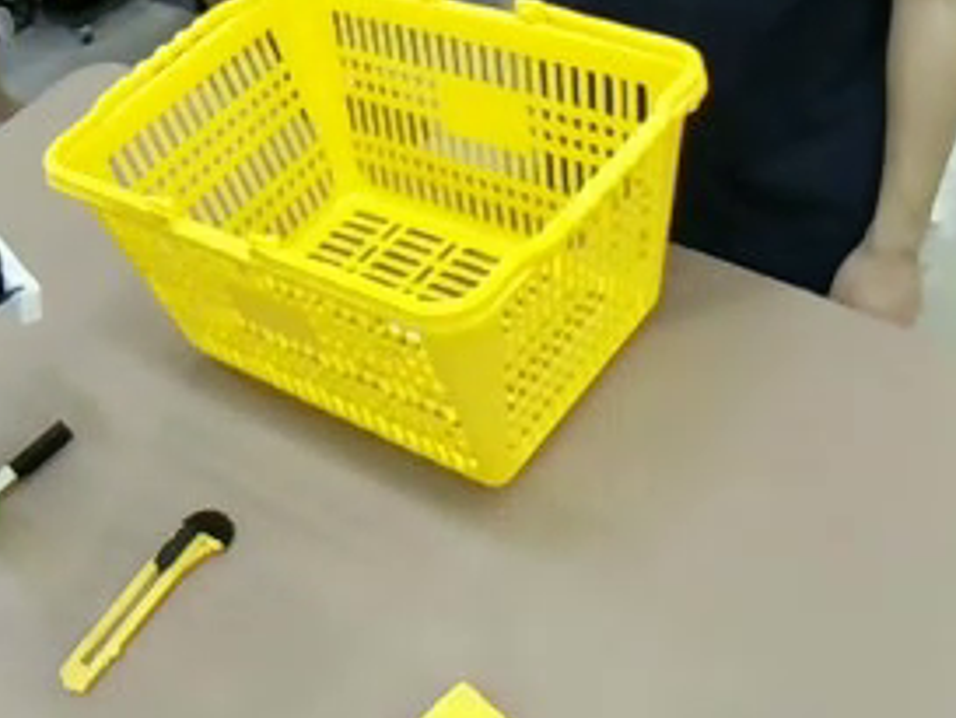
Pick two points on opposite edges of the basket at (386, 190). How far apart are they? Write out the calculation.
True size ≈ 27.7 cm
Edges: (277, 388), (457, 4)
Size in the image = √((457 - 277)² + (388 - 4)²) = 424 px
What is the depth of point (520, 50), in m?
0.772
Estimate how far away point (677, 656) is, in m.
0.680
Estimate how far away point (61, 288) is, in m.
0.974
